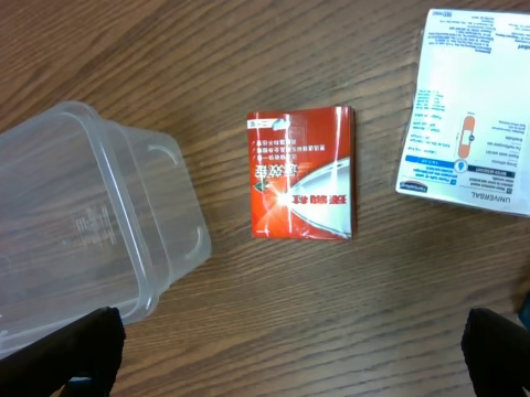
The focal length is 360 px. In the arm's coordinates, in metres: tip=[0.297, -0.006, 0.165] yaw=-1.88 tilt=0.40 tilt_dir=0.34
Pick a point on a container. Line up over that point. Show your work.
Container: at (72, 194)
Going straight down, the gripper lands at: (344, 226)
Offset right in the picture ≈ -0.255 m
Offset up in the picture ≈ 0.011 m
Picture right, in the arm's axes = (cos(yaw), sin(yaw)) = (cos(-1.88), sin(-1.88)) = (-0.304, -0.953)
Picture up, in the arm's axes = (-sin(yaw), cos(yaw)) = (0.953, -0.304)
Move = offset right × picture right + offset up × picture up = -0.255 × (-0.304, -0.953) + 0.011 × (0.953, -0.304) = (0.088, 0.240) m
Target = tip + move = (0.297, -0.006) + (0.088, 0.240) = (0.385, 0.234) m
Distance to move = √(0.088² + 0.240²) = 0.256 m
Lined up before moving (within 0.02 m)? 0.256 ≥ 0.02, so no
